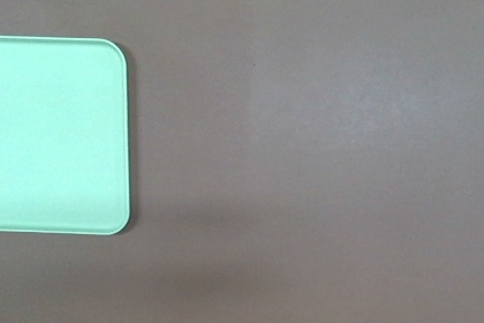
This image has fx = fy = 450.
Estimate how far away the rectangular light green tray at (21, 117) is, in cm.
61.8
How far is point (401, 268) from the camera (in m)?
0.645
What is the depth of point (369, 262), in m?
0.644
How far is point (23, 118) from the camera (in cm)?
61.4
